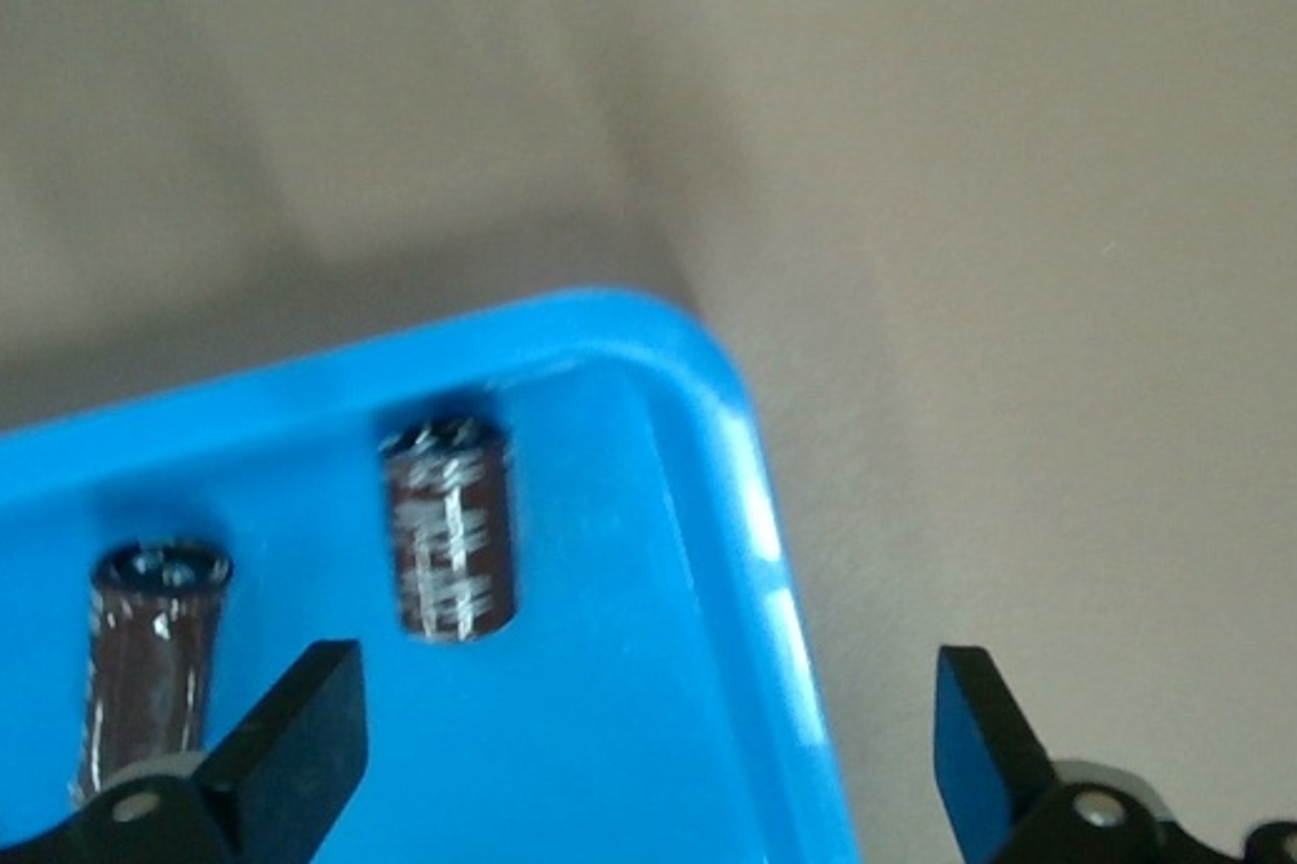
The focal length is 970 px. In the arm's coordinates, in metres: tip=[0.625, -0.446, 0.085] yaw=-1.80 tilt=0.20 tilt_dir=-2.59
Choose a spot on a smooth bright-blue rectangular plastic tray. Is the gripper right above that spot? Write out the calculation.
Smooth bright-blue rectangular plastic tray: at (617, 757)
Spot straight below the gripper: (621, 494)
Offset right in the picture ~ -0.004 m
Offset up in the picture ~ -0.079 m
Picture right, in the arm's axes = (cos(yaw), sin(yaw)) = (cos(-1.80), sin(-1.80)) = (-0.227, -0.974)
Picture up, in the arm's axes = (-sin(yaw), cos(yaw)) = (0.974, -0.227)
Move = offset right * picture right + offset up * picture up = -0.004 * (-0.227, -0.974) + (-0.079) * (0.974, -0.227) = (-0.076, 0.022) m
Target = tip + move = (0.625, -0.446) + (-0.076, 0.022) = (0.549, -0.424) m
Distance to move = sqrt((-0.076)**2 + 0.022**2) = 0.079 m
Lined up (within 0.02 m)? 0.079 >= 0.02, so no
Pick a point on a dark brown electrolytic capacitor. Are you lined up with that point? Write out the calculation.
Dark brown electrolytic capacitor: at (444, 464)
Spot straight below the gripper: (621, 494)
Offset right in the picture ~ -0.039 m
Offset up in the picture ~ 0.023 m
Picture right, in the arm's axes = (cos(yaw), sin(yaw)) = (cos(-1.80), sin(-1.80)) = (-0.227, -0.974)
Picture up, in the arm's axes = (-sin(yaw), cos(yaw)) = (0.974, -0.227)
Move = offset right * picture right + offset up * picture up = -0.039 * (-0.227, -0.974) + 0.023 * (0.974, -0.227) = (0.031, 0.033) m
Target = tip + move = (0.625, -0.446) + (0.031, 0.033) = (0.656, -0.413) m
Distance to move = sqrt(0.031**2 + 0.033**2) = 0.045 m
Lined up (within 0.02 m)? 0.045 >= 0.02, so no
